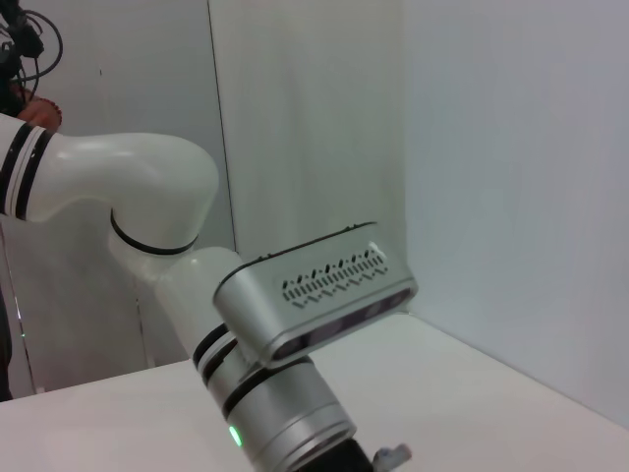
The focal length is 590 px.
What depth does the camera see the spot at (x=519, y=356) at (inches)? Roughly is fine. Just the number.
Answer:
26
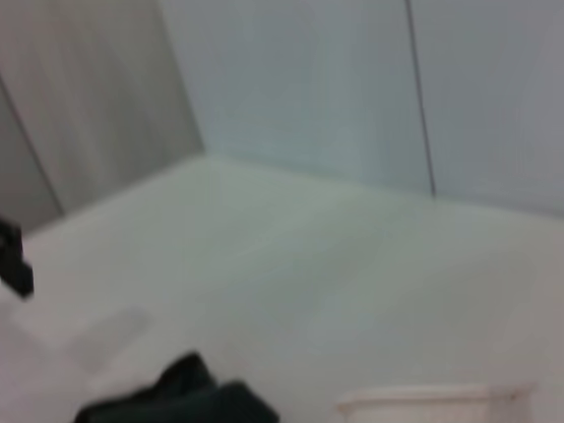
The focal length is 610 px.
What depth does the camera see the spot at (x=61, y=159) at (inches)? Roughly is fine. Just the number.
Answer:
63
